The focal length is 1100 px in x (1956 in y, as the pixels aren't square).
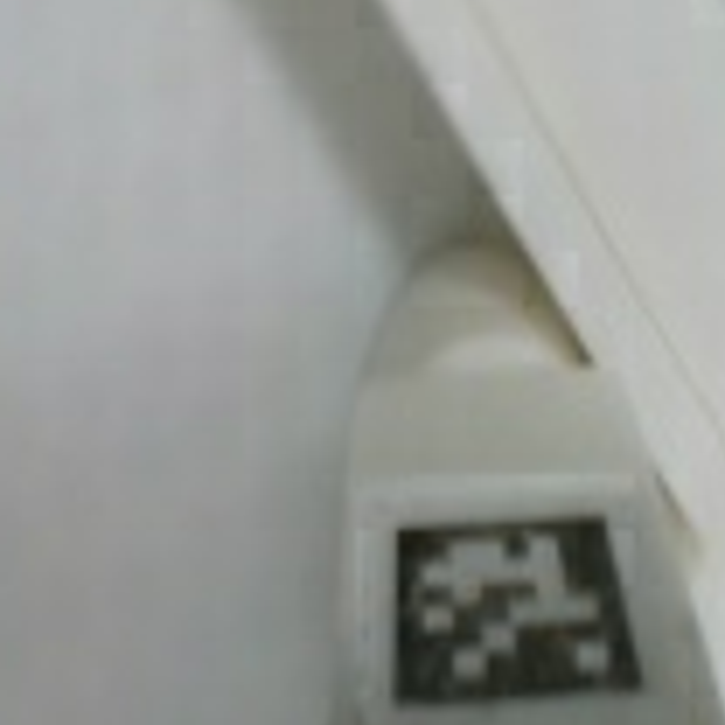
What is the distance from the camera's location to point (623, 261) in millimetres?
127

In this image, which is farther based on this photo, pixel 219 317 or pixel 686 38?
pixel 219 317

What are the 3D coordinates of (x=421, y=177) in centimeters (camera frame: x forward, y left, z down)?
(15.3, -0.8, -1.4)

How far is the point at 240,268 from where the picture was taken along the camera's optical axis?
15.7cm

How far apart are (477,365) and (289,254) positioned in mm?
39

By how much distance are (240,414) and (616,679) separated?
0.281ft

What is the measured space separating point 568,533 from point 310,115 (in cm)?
6.9

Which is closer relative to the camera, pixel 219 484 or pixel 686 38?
pixel 686 38

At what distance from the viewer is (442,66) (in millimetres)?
124

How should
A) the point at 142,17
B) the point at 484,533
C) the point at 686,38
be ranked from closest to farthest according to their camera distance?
the point at 484,533 → the point at 686,38 → the point at 142,17

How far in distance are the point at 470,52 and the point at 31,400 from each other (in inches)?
2.85

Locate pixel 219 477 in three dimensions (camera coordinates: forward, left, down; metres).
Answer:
(0.161, 0.020, 0.009)

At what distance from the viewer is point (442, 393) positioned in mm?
113

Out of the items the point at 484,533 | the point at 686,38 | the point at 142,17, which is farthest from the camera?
the point at 142,17

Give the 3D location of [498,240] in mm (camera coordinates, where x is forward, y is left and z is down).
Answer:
(153, -19, -10)

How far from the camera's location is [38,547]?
16.4 cm

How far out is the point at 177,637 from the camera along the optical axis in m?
0.166

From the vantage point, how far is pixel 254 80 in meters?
0.152

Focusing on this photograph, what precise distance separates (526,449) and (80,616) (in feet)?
0.278

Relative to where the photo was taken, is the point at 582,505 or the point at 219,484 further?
the point at 219,484

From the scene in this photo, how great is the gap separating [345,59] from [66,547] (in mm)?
57

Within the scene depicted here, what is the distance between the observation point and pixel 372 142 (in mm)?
153

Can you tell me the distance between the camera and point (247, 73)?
15.2 cm
